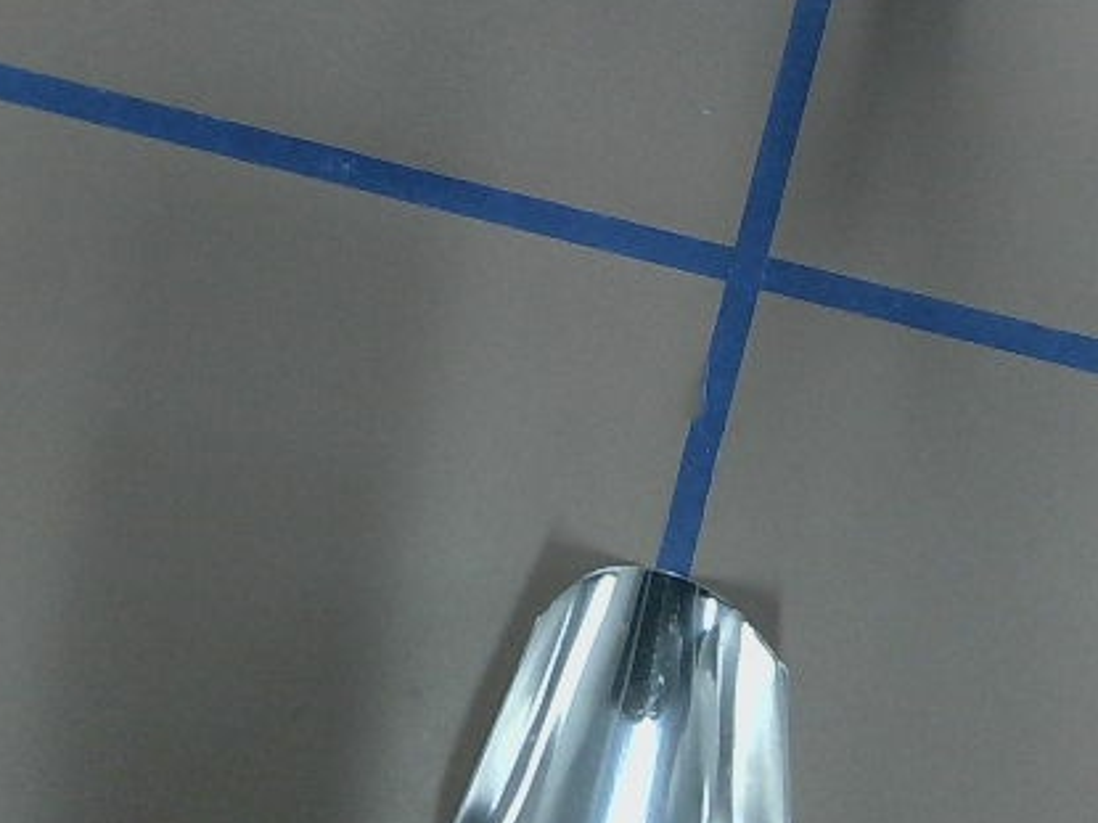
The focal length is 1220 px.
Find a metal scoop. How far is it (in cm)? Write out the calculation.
Position in the image: (636, 744)
Opposite edges: (496, 721), (787, 721)
Size in pixels = 787 − 496 = 291 px
Real size ≈ 8.0 cm
Distance from the camera = focal length × real size ÷ size in pixels = 1220 × 8.0 ÷ 291 = 33.5 cm
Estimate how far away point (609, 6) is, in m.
0.354
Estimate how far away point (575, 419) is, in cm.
34.9
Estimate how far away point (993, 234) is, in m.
0.359
